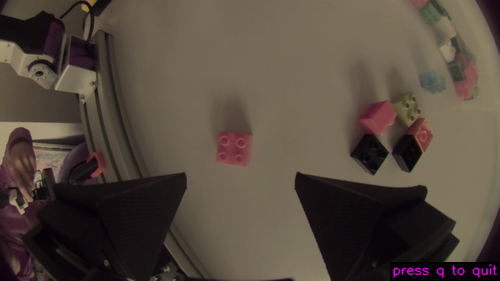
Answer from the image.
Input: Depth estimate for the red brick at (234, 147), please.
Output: 170 millimetres
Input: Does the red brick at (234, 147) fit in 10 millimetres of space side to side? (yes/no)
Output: no
